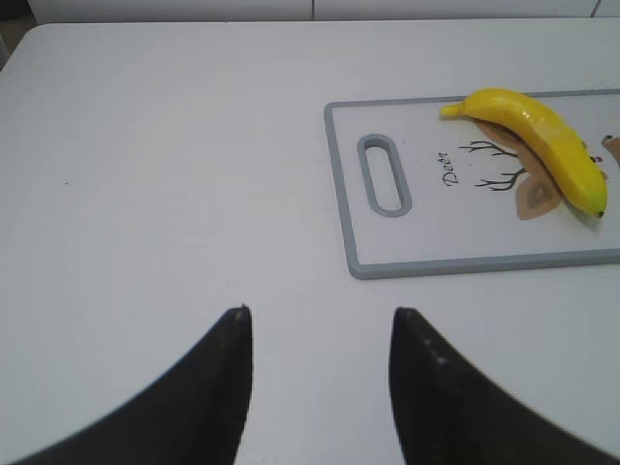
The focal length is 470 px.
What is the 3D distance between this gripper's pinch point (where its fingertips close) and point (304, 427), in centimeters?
22.7

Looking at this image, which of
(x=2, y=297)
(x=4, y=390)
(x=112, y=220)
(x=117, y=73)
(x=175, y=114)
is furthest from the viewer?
(x=117, y=73)

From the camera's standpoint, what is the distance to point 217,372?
86mm

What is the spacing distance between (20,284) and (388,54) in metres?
0.475

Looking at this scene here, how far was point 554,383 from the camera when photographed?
341 mm

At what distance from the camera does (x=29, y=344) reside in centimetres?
35.6

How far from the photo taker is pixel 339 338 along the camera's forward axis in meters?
0.361

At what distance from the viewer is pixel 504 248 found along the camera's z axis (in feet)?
1.340

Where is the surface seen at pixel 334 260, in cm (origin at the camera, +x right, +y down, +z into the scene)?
(1.9, 3.6, 40.5)

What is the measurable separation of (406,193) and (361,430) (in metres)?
0.214

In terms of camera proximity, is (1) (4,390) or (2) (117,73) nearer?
(1) (4,390)

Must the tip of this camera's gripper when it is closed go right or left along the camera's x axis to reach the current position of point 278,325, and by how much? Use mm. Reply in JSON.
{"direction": "left", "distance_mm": 29}

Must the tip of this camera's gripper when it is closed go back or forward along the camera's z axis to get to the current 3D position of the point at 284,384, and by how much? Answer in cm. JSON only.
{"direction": "forward", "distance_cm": 21.8}

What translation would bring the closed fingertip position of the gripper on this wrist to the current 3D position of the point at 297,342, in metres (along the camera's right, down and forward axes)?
(-0.013, 0.061, 0.238)

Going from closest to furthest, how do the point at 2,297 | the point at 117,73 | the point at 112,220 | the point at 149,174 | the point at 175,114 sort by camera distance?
the point at 2,297, the point at 112,220, the point at 149,174, the point at 175,114, the point at 117,73

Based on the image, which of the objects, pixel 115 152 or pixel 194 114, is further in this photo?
pixel 194 114

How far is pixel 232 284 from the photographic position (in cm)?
39.0

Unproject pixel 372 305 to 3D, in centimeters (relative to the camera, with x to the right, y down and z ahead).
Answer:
(4.8, 7.0, 37.9)

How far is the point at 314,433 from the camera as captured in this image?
1.042 ft

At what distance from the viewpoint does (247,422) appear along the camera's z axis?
321 mm

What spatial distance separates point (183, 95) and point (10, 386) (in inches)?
13.43

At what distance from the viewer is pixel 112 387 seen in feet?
1.103

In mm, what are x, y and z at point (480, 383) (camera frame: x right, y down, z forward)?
(29, 29, 84)

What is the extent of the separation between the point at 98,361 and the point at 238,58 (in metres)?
0.398

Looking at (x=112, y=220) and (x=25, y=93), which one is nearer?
(x=112, y=220)

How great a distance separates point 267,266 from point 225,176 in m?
0.116

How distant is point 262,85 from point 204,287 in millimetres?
276
